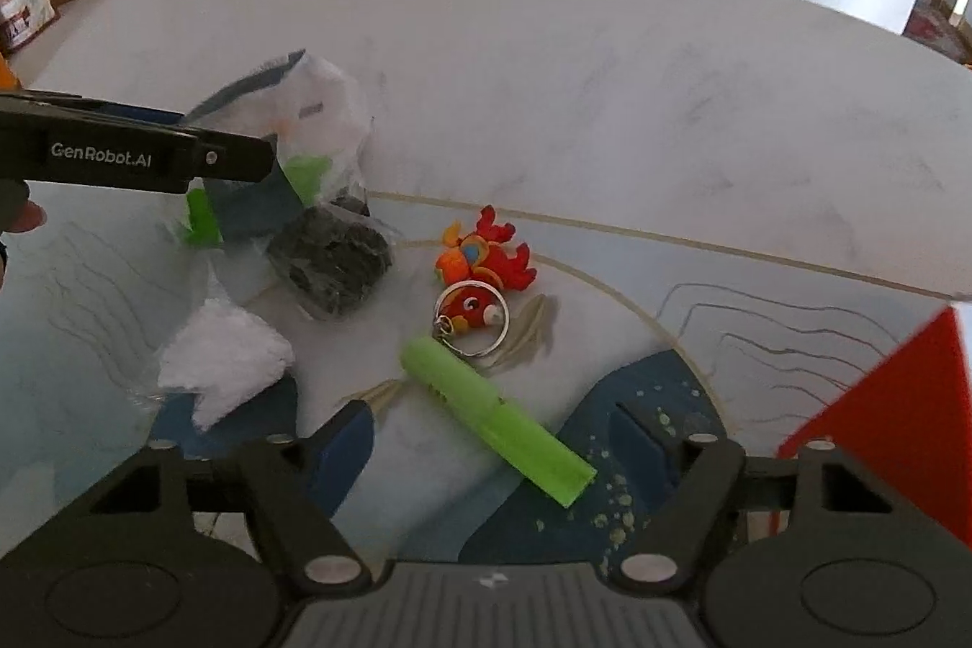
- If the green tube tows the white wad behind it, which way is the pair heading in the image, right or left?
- right
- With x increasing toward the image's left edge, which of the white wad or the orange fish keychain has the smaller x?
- the orange fish keychain
